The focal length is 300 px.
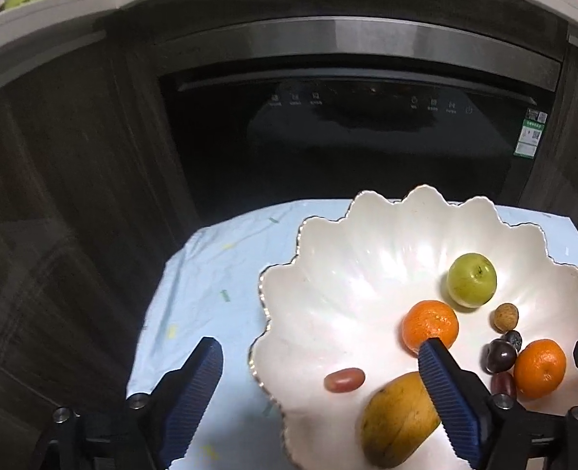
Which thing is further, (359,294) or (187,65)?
(187,65)

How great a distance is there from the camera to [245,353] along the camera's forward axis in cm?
23.2

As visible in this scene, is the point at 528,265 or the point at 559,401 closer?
the point at 559,401

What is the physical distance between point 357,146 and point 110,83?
0.37 metres

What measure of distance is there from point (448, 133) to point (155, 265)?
510 mm

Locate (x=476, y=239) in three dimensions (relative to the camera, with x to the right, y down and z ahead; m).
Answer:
(0.183, 0.001, 0.252)

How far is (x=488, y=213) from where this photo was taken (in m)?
0.24

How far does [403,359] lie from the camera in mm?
210

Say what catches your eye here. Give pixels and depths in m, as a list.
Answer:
- white scalloped bowl [324,281]: 0.241 m
- yellow mango [394,426]: 0.144 m
- green apple [471,279]: 0.210 m
- red cherry tomato [344,379]: 0.192 m

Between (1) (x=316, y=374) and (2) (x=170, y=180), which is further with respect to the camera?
(2) (x=170, y=180)

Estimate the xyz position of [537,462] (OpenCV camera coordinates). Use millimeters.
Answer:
(164, 151, 101)

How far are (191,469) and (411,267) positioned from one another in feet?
0.85

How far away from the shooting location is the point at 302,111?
390 millimetres

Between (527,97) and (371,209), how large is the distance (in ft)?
1.06

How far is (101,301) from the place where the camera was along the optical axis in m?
0.34

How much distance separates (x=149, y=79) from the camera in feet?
1.20

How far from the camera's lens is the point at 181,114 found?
407mm

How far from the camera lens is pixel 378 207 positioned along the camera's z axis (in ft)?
0.87
